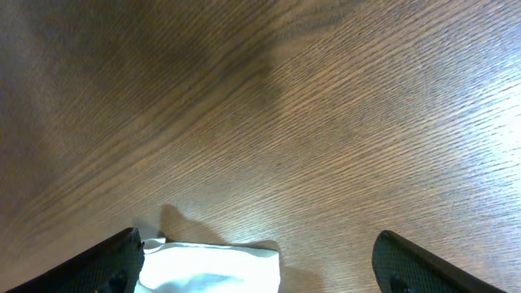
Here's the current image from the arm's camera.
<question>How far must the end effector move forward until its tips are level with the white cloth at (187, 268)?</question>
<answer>About 109 millimeters, forward only.</answer>
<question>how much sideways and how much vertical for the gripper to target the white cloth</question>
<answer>Shift it 69 millimeters left and 142 millimeters down.</answer>
